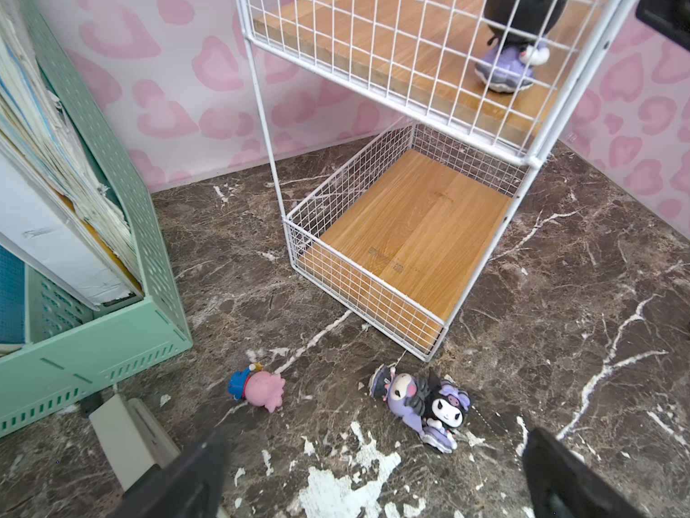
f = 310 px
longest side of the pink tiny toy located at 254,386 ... 5 centimetres
